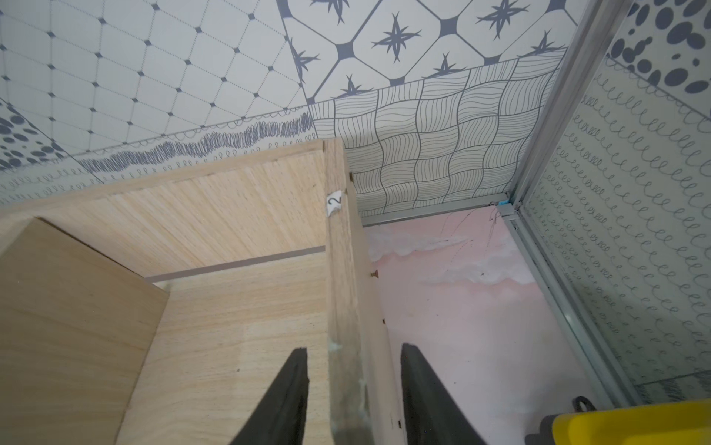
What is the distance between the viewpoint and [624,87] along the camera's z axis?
0.312 meters

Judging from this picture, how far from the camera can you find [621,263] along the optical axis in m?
0.360

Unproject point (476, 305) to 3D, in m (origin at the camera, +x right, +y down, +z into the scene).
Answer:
(0.213, 0.136, 0.424)

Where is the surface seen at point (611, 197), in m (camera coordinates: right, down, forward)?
(0.375, -0.029, 0.358)

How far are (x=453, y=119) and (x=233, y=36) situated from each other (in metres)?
0.345

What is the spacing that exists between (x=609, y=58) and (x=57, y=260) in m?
0.598

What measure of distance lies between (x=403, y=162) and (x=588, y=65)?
0.287m

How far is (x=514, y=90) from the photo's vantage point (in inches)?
15.64

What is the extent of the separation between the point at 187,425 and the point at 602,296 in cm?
57.1

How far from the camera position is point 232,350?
0.662 ft

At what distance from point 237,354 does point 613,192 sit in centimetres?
51.0

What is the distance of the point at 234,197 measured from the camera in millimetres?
162

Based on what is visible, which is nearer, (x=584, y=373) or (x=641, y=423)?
(x=641, y=423)

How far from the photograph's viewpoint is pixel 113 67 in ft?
1.096

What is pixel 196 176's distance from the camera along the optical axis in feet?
0.511

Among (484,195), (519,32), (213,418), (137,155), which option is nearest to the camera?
(213,418)

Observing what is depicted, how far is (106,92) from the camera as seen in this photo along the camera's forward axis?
0.356 metres

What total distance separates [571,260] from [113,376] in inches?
25.38

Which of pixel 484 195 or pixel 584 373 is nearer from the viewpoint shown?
pixel 584 373

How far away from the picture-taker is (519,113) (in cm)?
42.7

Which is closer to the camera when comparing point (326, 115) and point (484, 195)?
point (326, 115)

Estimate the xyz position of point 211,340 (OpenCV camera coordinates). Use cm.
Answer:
(-11.9, 9.5, 21.0)

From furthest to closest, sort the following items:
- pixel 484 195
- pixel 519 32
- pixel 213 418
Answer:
1. pixel 484 195
2. pixel 519 32
3. pixel 213 418
